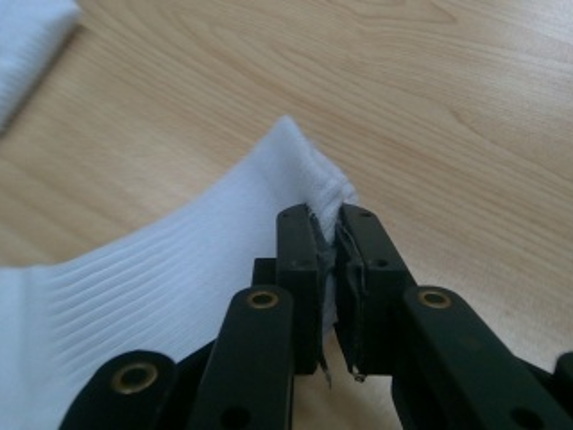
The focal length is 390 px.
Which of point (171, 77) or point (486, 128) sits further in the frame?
point (171, 77)

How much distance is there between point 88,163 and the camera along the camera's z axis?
0.508 feet

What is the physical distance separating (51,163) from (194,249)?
0.081 metres

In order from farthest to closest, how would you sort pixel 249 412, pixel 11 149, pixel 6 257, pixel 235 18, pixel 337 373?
pixel 235 18
pixel 11 149
pixel 6 257
pixel 337 373
pixel 249 412

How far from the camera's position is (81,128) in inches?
6.41

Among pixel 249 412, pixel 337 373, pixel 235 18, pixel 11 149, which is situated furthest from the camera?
pixel 235 18

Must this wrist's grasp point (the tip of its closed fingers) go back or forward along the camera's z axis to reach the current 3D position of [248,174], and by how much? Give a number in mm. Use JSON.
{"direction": "forward", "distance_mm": 27}

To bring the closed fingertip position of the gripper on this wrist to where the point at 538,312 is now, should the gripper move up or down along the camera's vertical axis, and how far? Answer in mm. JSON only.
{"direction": "down", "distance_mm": 24}

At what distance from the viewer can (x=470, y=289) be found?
0.402ft

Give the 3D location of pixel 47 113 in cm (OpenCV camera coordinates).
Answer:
(-10.3, -4.4, 16.8)

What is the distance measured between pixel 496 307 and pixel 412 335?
0.230 feet

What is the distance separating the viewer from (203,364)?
65 millimetres

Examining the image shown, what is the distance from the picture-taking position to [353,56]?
168mm

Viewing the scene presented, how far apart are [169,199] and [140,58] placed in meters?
0.077

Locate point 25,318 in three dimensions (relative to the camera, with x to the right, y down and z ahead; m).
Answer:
(-0.087, 0.035, 0.130)

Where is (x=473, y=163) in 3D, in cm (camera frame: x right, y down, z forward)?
(6.9, -1.9, 14.2)

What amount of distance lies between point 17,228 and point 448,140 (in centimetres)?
16.5

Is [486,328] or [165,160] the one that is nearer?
[486,328]

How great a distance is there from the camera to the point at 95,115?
16.5cm

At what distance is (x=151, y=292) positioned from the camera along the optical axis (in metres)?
0.114

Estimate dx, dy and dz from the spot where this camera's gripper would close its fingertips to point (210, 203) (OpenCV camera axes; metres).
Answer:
(-0.036, -0.010, 0.023)

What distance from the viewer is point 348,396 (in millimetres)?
113

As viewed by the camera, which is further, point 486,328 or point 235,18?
point 235,18

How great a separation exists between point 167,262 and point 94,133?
0.252ft

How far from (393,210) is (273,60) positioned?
0.284ft

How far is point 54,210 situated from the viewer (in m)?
0.147

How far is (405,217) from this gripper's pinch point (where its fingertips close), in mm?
39
